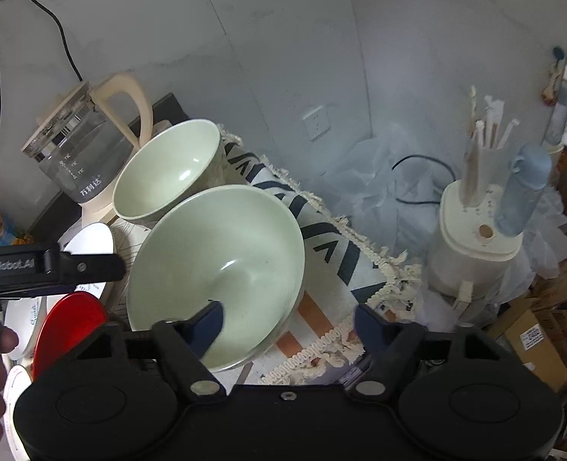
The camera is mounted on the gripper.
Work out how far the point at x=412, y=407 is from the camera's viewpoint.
~4.5 cm
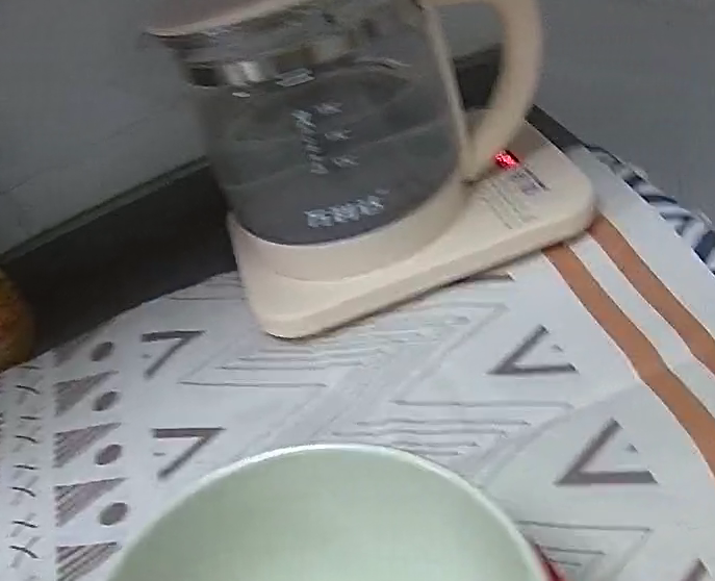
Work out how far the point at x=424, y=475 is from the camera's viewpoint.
~23.2 cm
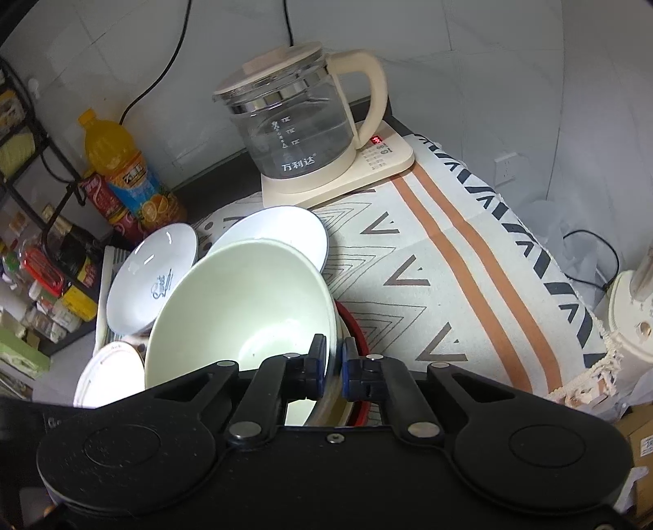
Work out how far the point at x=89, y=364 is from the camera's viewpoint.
~32.4 cm
